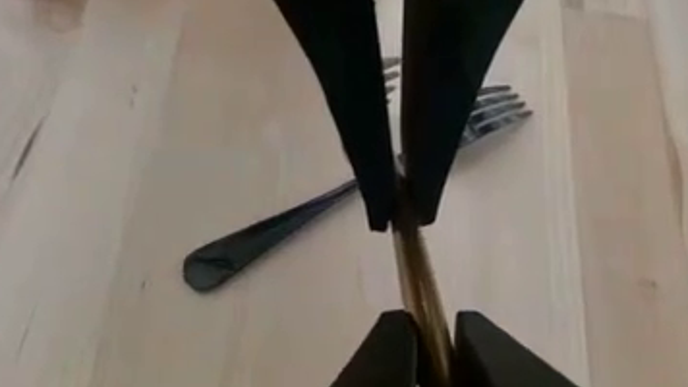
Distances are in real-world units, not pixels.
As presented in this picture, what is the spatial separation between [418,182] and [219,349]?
5.42 inches

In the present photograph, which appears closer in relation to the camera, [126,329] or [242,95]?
[126,329]

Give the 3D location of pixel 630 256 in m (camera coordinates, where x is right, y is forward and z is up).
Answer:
(0.124, 0.262, -0.027)

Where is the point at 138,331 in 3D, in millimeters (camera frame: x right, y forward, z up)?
(-78, 237, -53)

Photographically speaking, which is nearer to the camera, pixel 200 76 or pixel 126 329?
pixel 126 329

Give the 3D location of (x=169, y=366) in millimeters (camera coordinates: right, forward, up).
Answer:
(-65, 230, -64)

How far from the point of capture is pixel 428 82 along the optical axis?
114mm

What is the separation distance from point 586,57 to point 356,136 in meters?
0.240

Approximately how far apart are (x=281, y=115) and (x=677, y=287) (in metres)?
0.189

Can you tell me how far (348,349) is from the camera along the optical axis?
9.30 inches

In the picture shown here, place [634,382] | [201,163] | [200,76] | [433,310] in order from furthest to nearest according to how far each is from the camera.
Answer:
[200,76], [201,163], [634,382], [433,310]

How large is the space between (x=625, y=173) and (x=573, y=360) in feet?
0.317

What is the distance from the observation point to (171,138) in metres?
0.283

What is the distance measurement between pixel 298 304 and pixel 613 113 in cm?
17.9

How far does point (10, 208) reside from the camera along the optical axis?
0.857 feet

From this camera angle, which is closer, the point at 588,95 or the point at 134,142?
the point at 134,142

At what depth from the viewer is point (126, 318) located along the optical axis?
0.785ft

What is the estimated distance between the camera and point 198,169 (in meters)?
0.275

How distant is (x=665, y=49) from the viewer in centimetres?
32.5

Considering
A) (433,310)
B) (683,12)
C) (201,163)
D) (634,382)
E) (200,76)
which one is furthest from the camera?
(683,12)

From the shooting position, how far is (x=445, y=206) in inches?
10.65

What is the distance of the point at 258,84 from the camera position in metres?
0.300

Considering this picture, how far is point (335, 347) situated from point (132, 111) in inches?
5.59
